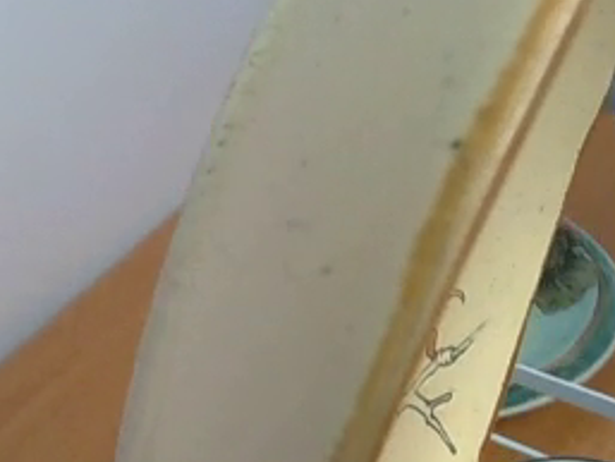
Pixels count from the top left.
Operator: Checking: how far is the spot at x=606, y=214 from my camera right now?
Robot: around 27.3in
Operator: Tell me the distance from the viewpoint to the spot at x=53, y=400.
Robot: around 22.9in
Operator: How far are the spot at x=604, y=329 and the spot at x=53, y=400 from each other?
Robot: around 13.0in
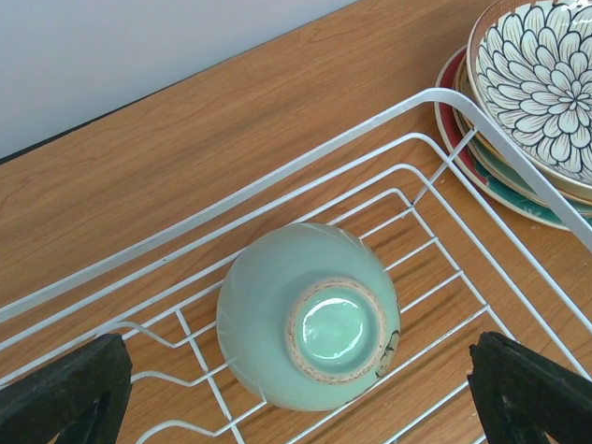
Operator: Checking: how far is the spot at x=249, y=148 from my camera right now?
Robot: around 13.1in
Operator: Tell me the distance from the viewpoint to the spot at x=212, y=28.
Robot: around 13.6in
Operator: How far are the spot at x=249, y=148 and the spot at x=428, y=86 from each other?
Robot: around 7.5in
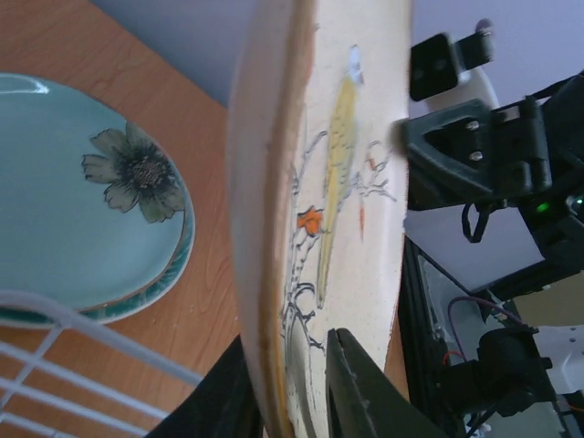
Operator: Checking: how far is the spot at x=539, y=221 from my camera right now?
Robot: around 11.9in
Operator: Tell me the distance from the viewpoint to the spot at x=97, y=407.
Robot: around 9.2in
Operator: How far are the spot at x=398, y=377 and the spot at x=97, y=407 from each other?
Robot: around 14.8in
